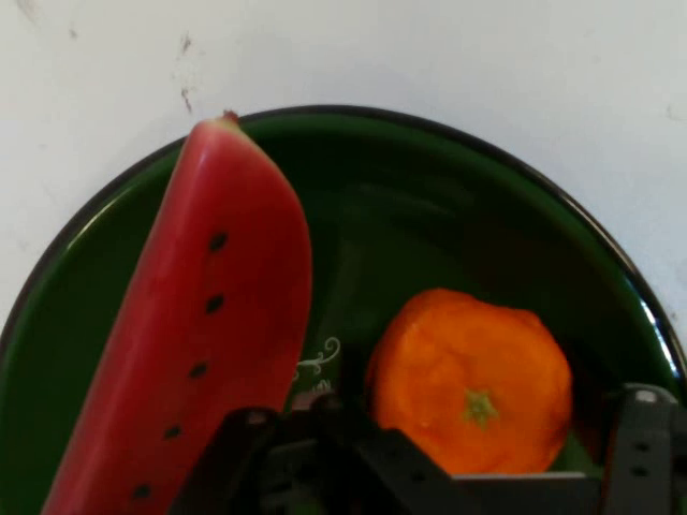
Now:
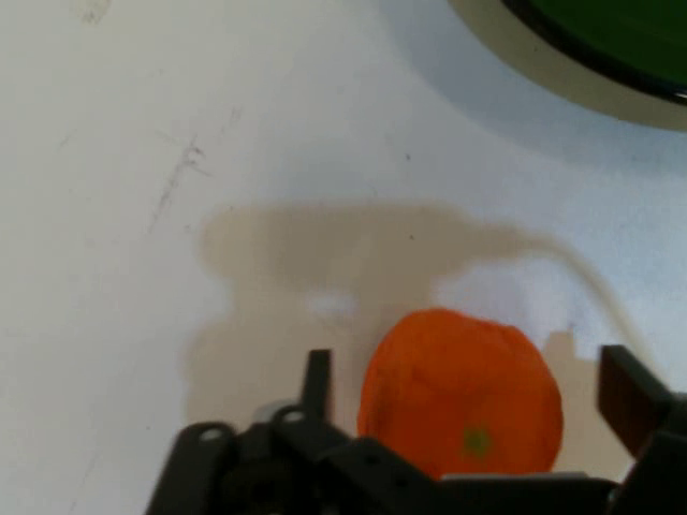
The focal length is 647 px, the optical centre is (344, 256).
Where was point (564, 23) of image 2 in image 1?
out of view
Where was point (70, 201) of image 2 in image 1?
out of view
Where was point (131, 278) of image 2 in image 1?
out of view
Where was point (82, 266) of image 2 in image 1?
out of view
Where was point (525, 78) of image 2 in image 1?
out of view
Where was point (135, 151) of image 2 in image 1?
out of view
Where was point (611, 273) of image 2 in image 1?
out of view
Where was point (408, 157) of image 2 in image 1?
out of view
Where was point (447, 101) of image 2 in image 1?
out of view
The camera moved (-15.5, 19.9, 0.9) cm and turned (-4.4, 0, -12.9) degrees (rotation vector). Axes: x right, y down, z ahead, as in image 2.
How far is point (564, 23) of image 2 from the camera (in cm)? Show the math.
Same point in image 1: out of view, so can't triangulate
Estimated depth ≈ 20.1 cm
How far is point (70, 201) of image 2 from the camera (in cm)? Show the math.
Same point in image 1: out of view, so can't triangulate
Estimated depth ≈ 25.3 cm
